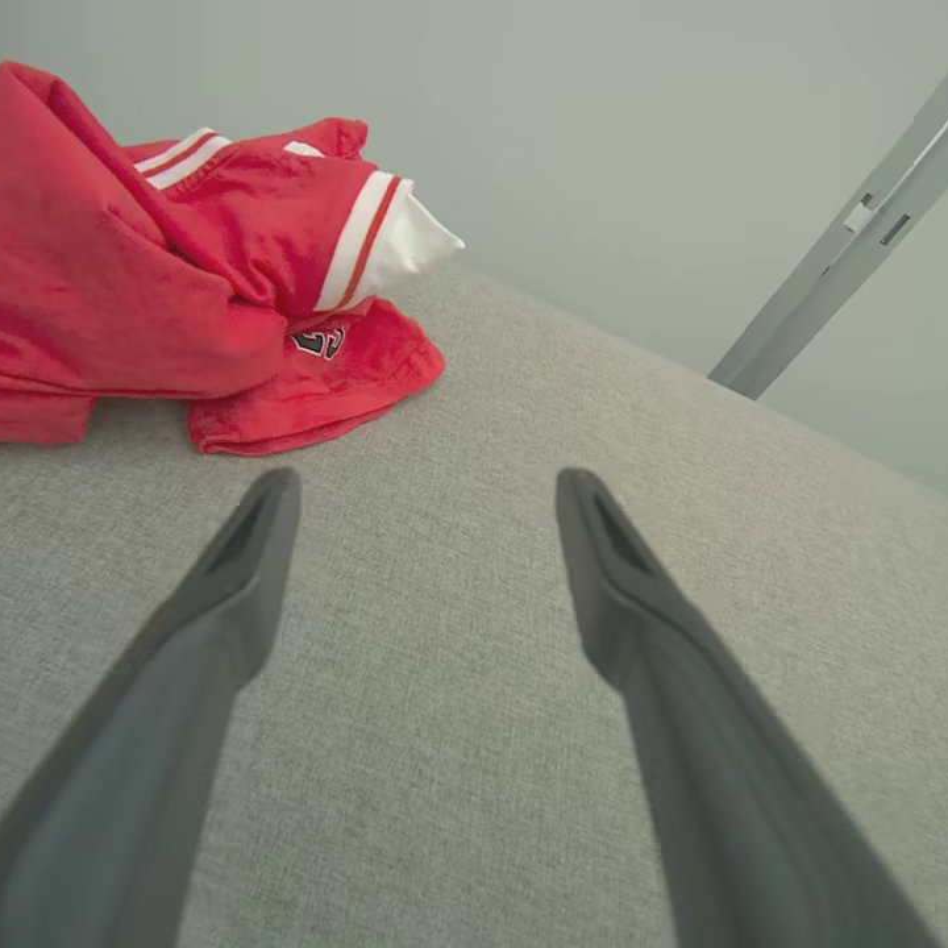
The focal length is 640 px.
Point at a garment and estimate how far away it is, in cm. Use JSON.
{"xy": [66, 290], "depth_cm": 18.5}
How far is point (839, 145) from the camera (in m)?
0.627
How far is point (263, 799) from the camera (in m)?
0.178
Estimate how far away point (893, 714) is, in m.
0.276
